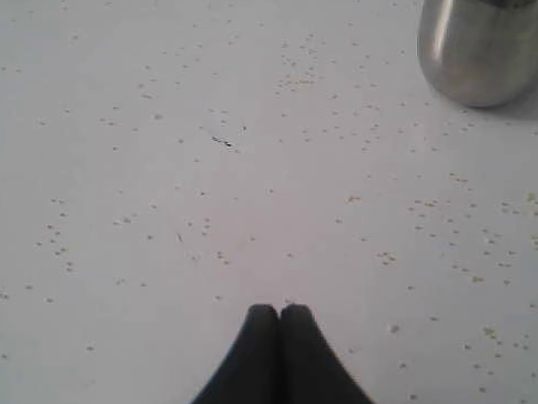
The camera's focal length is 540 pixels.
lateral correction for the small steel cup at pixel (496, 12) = right
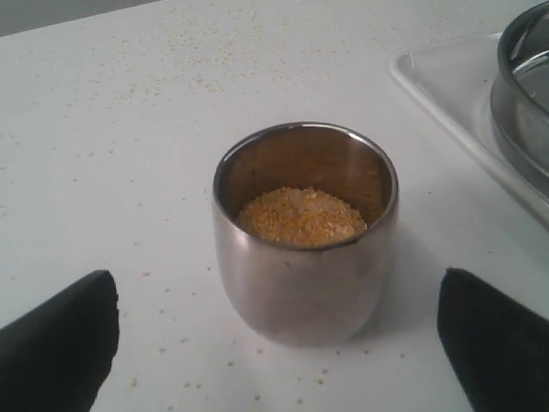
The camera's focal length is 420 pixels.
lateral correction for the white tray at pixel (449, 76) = right
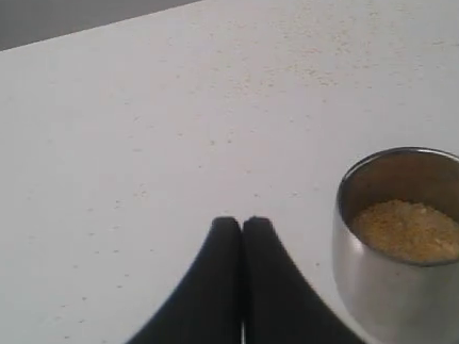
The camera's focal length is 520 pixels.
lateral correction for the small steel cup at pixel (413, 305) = right
